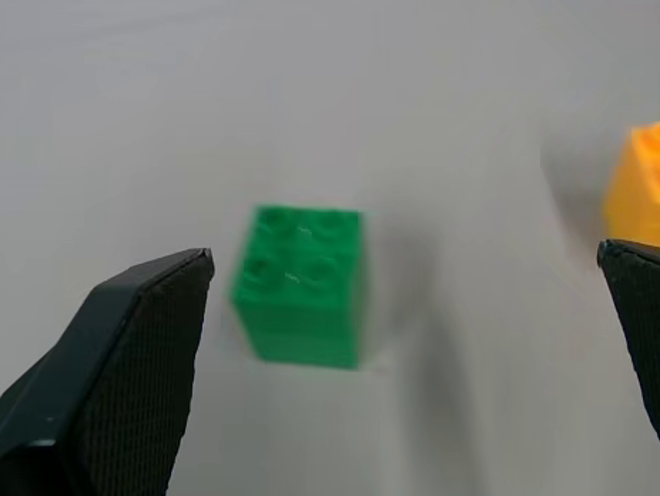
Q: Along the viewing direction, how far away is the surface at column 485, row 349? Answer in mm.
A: 161
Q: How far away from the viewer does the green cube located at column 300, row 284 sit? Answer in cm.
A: 14.5
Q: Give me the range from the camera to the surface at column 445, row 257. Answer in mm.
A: 182
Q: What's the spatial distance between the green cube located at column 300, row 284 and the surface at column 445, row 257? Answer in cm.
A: 5.9
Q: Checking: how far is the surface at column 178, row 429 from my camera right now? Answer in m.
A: 0.084
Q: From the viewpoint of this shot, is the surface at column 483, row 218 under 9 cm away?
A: No.
